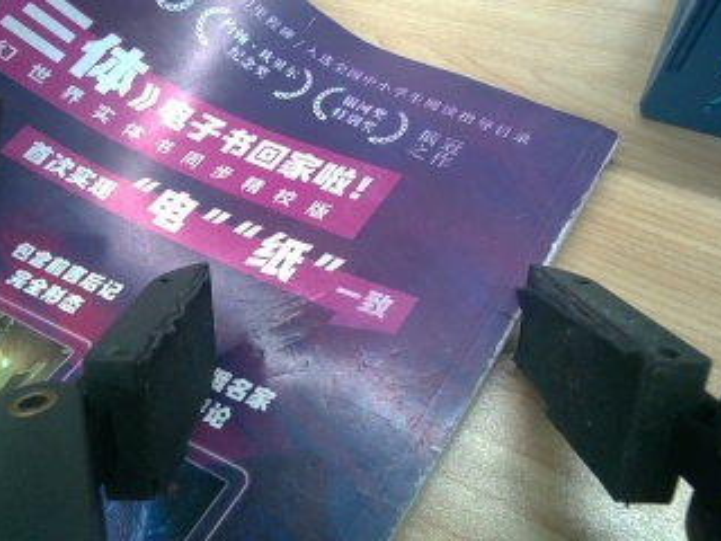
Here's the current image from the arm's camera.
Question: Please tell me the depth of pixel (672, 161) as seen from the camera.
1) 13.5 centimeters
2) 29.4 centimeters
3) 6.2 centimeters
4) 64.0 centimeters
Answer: 1

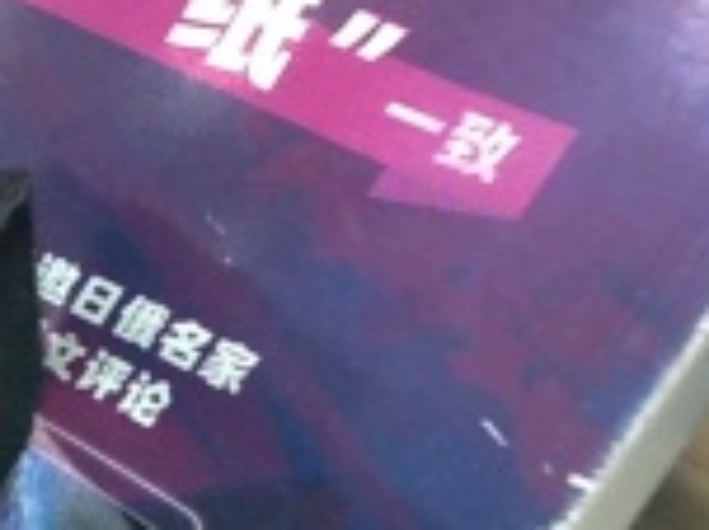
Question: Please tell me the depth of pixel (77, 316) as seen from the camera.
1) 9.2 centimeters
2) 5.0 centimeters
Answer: 1

